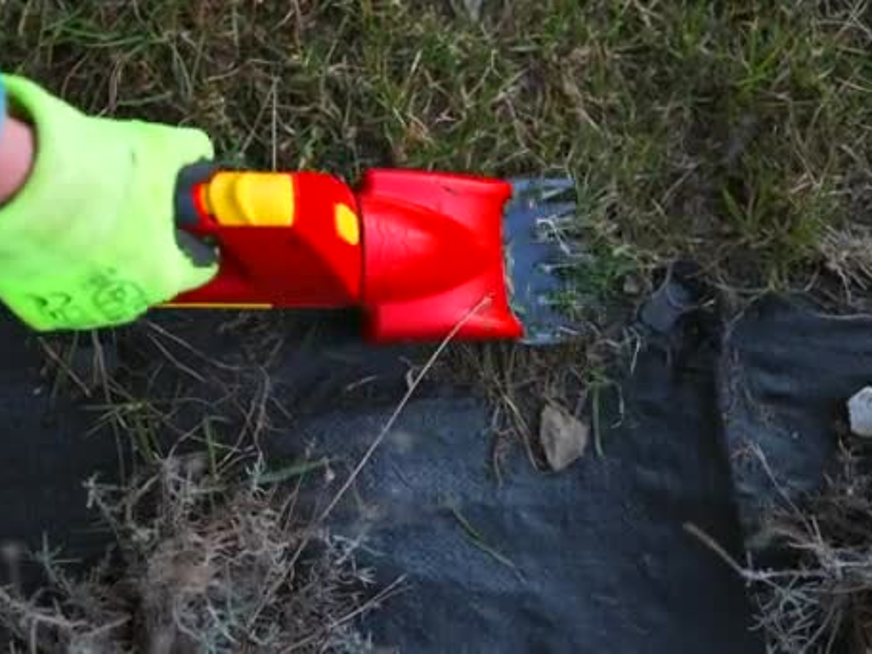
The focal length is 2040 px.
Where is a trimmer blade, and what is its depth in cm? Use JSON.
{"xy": [538, 257], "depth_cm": 119.5}
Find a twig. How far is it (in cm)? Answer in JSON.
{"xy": [400, 408], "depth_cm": 118.4}
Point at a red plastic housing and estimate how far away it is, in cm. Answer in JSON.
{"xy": [389, 262], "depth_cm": 111.8}
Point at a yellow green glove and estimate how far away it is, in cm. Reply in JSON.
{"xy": [81, 220], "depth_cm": 96.8}
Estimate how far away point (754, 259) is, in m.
1.21
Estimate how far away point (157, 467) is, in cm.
115.3
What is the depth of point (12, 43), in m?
1.18
